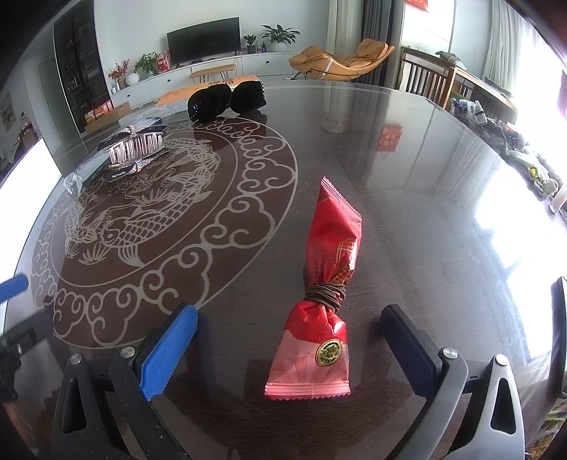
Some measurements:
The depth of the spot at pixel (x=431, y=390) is 51 mm.
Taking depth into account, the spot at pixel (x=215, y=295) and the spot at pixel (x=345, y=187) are 131 mm apart.
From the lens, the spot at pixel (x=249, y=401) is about 87 mm away.
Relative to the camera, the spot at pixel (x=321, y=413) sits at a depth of 83 mm.
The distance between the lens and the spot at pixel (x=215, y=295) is 121 mm.
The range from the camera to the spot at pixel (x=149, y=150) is 200 mm.
